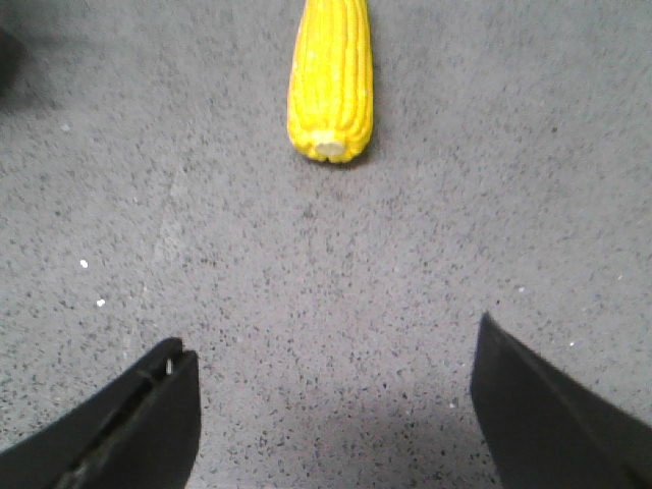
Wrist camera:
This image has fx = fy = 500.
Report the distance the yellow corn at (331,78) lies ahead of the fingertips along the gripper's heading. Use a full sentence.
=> Along the tool axis, the yellow corn at (331,78) sits beyond the tool tip by 20.3 centimeters.
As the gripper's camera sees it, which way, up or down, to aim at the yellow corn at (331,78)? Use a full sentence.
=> Going by the hand-eye camera, the hand must shift toward the yellow corn at (331,78) up.
